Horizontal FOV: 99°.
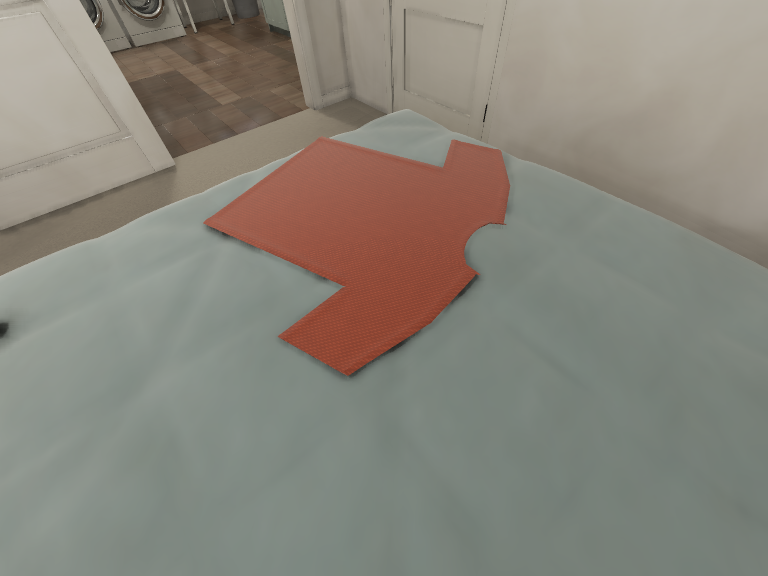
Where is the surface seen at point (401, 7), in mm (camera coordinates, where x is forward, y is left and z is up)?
(1859, -100, 1599)

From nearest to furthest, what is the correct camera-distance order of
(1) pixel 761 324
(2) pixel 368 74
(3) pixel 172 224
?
(1) pixel 761 324 → (3) pixel 172 224 → (2) pixel 368 74

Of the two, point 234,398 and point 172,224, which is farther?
point 172,224

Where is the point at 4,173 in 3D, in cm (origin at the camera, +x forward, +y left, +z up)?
(162.3, 188.9, 57.0)

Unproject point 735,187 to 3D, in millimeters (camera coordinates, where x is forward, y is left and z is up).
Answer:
(1163, -1253, 358)

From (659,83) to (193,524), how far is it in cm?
178.0

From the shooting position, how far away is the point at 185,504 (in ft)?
1.39

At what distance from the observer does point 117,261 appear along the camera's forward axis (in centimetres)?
71.4

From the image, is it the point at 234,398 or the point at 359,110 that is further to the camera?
the point at 359,110

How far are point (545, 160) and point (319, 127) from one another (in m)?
1.53

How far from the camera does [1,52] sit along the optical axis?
140.5 cm

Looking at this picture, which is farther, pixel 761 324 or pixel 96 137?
pixel 96 137

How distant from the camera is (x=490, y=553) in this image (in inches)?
14.87

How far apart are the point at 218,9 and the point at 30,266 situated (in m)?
5.48

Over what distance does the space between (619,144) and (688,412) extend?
131.9cm

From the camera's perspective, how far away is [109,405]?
513 mm

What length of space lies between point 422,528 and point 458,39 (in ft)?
6.87

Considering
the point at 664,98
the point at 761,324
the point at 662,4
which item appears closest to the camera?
the point at 761,324

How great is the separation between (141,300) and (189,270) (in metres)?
0.10

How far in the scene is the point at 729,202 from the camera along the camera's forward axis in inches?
47.08

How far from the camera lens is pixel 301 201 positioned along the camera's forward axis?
81.2 centimetres

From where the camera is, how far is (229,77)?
3.06 meters

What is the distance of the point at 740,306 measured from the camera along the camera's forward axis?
573mm
